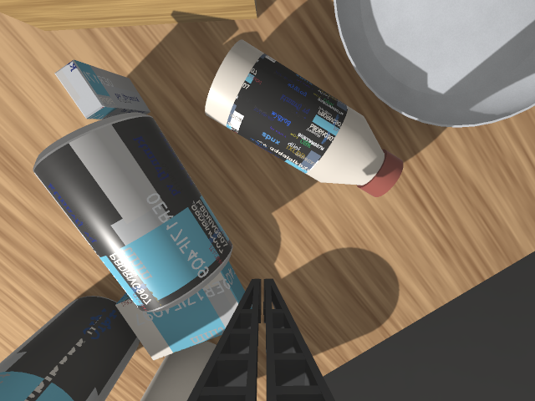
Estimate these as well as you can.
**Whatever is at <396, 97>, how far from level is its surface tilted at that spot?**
Roughly 39°

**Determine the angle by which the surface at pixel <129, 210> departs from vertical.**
Roughly 71°

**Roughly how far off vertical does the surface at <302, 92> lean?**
Roughly 52°

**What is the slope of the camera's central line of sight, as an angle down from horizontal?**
Roughly 75°

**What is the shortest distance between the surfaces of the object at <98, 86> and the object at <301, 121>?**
Roughly 4.8 cm

